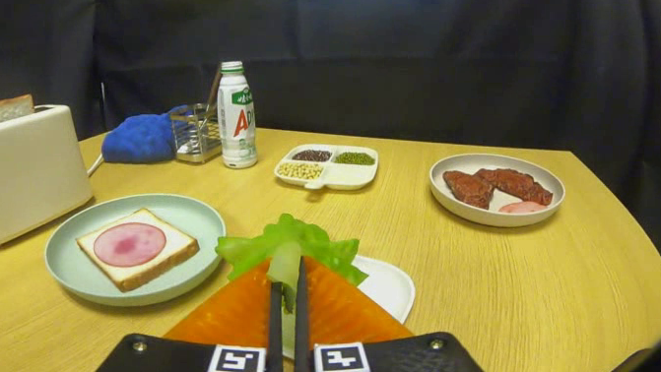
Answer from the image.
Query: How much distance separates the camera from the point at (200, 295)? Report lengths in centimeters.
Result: Approximately 26.4 centimeters.
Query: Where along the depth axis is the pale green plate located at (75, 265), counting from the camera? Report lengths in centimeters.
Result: About 25.2 centimeters from the camera.
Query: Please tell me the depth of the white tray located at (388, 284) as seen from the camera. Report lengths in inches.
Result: About 10.9 inches.
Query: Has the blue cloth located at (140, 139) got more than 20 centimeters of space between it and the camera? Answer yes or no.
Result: yes
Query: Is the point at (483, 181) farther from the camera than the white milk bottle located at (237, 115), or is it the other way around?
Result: The white milk bottle located at (237, 115) is the farther one.
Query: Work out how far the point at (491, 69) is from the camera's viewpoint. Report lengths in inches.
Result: 22.8 inches.
